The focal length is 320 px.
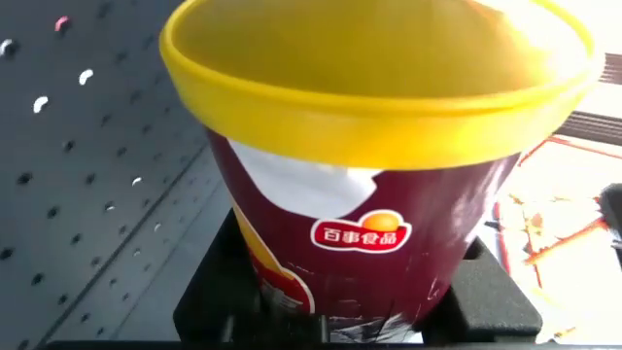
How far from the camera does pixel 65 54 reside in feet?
0.38

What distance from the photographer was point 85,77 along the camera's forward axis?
0.12 m

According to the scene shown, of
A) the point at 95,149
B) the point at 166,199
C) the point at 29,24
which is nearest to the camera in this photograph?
the point at 29,24

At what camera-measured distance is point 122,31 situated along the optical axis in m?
0.14

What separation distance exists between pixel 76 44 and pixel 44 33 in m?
0.01

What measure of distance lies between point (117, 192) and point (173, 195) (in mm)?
52

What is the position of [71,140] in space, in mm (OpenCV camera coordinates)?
(-93, -17, 126)

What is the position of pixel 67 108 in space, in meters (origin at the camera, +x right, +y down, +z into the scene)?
(-0.091, -0.028, 0.121)

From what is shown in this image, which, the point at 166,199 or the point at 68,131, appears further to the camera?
the point at 166,199

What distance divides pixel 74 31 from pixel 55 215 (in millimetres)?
73

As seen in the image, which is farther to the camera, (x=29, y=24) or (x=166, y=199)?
(x=166, y=199)

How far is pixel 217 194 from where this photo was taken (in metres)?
0.28

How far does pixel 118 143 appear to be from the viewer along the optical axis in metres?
0.15

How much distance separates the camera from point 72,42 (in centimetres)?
11.7

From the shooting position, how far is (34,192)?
11.9 cm

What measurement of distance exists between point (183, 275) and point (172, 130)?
11.8 cm

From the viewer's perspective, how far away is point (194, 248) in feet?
0.80

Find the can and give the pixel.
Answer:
(378,194)
